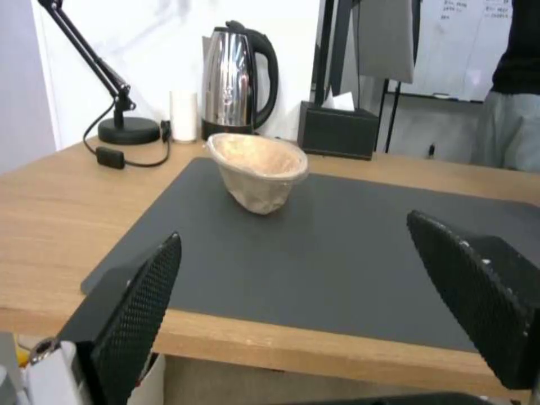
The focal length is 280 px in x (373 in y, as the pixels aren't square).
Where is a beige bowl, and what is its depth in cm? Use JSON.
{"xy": [263, 179], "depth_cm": 34.8}
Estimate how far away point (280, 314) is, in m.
0.252
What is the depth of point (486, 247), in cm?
8.6
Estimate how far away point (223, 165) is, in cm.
37.7
